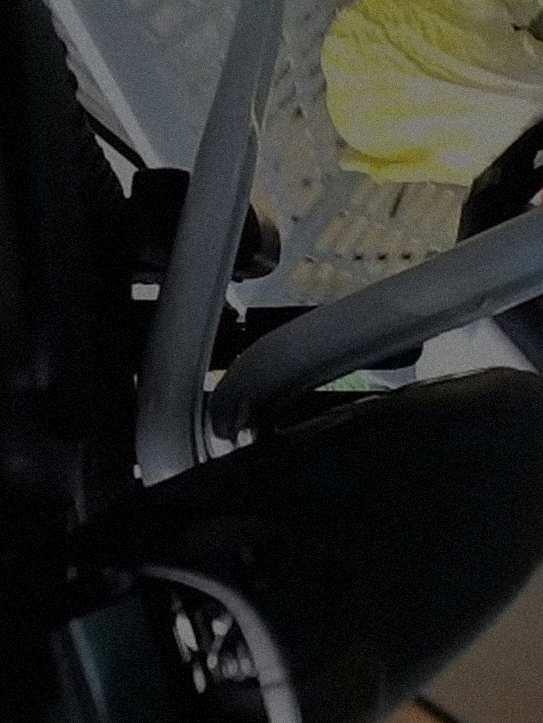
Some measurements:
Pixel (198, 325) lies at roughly 3.6 in from the camera.
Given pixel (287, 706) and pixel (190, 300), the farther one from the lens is pixel (190, 300).
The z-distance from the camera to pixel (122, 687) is 2.1 in.
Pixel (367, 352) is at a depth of 3.6 in.
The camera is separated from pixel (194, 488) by 2.3 in.
